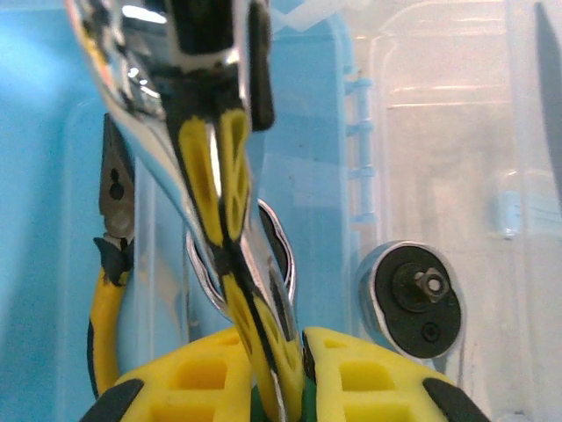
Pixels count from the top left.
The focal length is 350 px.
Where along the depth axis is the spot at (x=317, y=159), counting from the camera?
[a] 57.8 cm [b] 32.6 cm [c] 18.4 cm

c

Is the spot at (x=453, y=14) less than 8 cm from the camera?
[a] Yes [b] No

b

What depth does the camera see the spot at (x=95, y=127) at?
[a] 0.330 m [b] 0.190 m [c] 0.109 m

b

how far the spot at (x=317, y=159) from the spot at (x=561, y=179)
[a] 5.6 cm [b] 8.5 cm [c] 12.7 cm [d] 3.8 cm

c

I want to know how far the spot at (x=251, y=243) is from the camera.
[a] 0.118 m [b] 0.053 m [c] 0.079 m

b

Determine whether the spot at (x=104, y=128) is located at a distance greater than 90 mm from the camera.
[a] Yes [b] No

a

